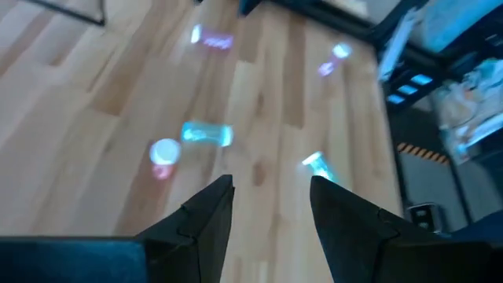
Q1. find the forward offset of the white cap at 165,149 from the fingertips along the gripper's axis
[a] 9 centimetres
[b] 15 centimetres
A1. b

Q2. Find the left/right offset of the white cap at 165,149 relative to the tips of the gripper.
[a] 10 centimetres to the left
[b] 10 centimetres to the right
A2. a

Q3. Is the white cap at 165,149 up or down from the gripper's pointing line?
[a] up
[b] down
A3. b

